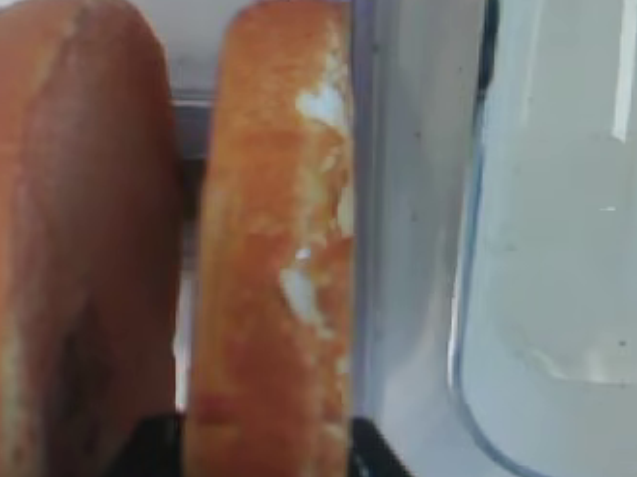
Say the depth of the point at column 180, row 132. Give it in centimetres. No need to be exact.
I'd estimate 18 cm.
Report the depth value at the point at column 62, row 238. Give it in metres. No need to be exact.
It's 0.11 m away.
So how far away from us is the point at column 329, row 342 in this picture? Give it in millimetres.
About 96 mm.
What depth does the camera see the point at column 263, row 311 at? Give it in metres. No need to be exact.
The depth is 0.10 m.
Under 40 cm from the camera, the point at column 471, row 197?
yes
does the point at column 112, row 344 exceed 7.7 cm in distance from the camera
yes
